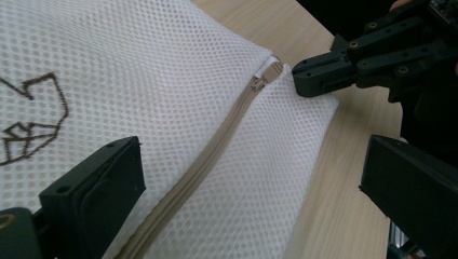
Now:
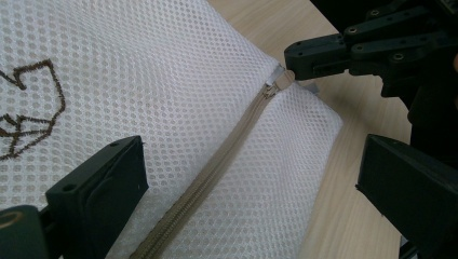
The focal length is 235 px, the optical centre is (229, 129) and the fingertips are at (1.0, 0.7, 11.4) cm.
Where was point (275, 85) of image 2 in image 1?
[262, 78]
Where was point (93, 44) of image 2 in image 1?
[90, 57]
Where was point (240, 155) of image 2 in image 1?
[228, 148]
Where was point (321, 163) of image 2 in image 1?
[312, 154]
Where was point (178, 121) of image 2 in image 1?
[170, 121]
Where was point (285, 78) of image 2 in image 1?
[273, 69]
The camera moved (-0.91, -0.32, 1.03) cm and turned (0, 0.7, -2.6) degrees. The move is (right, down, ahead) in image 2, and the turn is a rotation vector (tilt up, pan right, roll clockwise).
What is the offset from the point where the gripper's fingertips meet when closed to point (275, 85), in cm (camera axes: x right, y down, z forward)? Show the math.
In image 1: (262, 78)
Lens distortion: small
Without the rotation = (262, 78) rotated by (0, -0.7, 2.6) degrees = (261, 80)
Shift in x = 261 - 275 = -14 px
Pixels from centre = 261 - 229 = 32 px
Depth = (focal length × move right - pixels from centre × move ahead) / shift = (235 × (-0.91) - 32 × 1.03) / (-14) = (-213.85 - 32.96) / (-14) = -246.81 / (-14) = 17.6 cm
Right of the camera = (x - centre x) × depth / focal length = (275 - 229) × 17.6 / 235 = 3.4 cm
Down from the camera = (y - centre y) × depth / focal length = (85 - 129) × 17.6 / 235 = -3.3 cm
Offset = (right, down, depth) - fingertips = (3.4, -3.3, 17.6) - (1.0, 0.7, 11.4) = (2.4, -4.0, 6.2) cm
Would closing now pinch that exact spot? no
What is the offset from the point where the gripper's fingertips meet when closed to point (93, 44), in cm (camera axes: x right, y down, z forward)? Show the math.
In image 1: (90, 57)
Lens distortion: small
Without the rotation = (90, 57) rotated by (0, -0.7, 2.6) degrees = (90, 50)
Shift in y = 50 - 44 = 6 px, too small to triangulate
Depth by eye ≈ 12.0 cm
Right of the camera = (x - centre x) × depth / focal length = (93 - 229) × 12.0 / 235 = -6.9 cm
Down from the camera = (y - centre y) × depth / focal length = (44 - 129) × 12.0 / 235 = -4.3 cm
Offset = (right, down, depth) - fingertips = (-6.9, -4.3, 12.0) - (1.0, 0.7, 11.4) = (-7.9, -5.0, 0.6) cm
Would closing now pinch that exact spot? no
